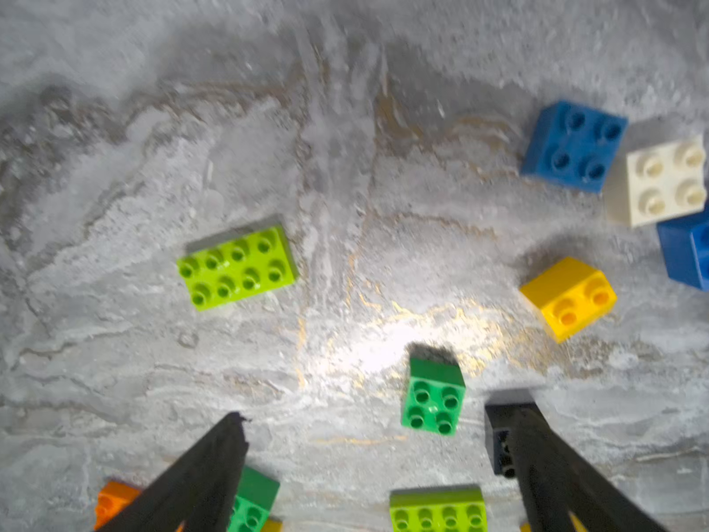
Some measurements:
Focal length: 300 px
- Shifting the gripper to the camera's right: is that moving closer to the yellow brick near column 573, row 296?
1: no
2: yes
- 2
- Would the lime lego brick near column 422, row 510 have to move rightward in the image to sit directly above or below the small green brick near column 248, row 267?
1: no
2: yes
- 1
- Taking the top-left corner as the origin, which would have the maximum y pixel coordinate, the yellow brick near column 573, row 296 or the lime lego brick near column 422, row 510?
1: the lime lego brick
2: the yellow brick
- 1
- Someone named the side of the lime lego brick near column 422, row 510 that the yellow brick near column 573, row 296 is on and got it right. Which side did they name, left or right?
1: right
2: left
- 1
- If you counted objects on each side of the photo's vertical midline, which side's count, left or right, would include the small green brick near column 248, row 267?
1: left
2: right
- 1
